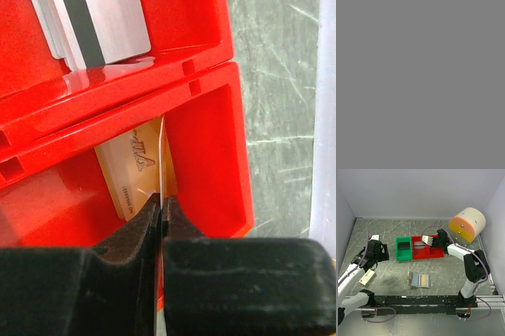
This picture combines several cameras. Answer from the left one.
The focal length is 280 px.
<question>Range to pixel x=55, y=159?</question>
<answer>About 10.6 cm</answer>
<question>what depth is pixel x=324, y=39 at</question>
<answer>About 34.5 cm</answer>
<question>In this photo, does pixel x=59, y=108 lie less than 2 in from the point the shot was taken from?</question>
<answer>No</answer>
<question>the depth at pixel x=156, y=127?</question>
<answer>About 20.9 cm</answer>
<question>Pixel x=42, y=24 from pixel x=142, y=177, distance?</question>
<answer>About 11.7 cm</answer>
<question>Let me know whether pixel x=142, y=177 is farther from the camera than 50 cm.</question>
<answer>No</answer>
